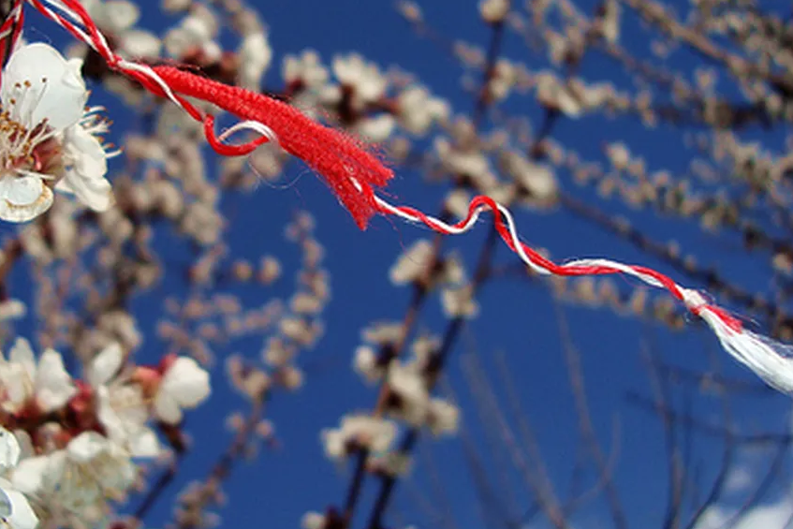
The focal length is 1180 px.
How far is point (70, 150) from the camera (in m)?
0.160
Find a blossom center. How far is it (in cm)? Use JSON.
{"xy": [23, 149], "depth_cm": 15.1}
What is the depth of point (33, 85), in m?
0.147
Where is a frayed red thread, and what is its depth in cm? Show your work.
Location: (293, 139)
Opposite edges: (154, 68), (382, 186)
Span in pixels = sqrt((382 - 154)^2 + (186 - 68)^2) = 257 px
Real span: about 3.1 cm
Depth = focal length * real span / span in pixels = 1180 * 3.1 / 257 = 14.2 cm
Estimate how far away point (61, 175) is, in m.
0.159
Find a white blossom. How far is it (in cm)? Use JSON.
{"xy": [25, 151], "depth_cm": 15.2}
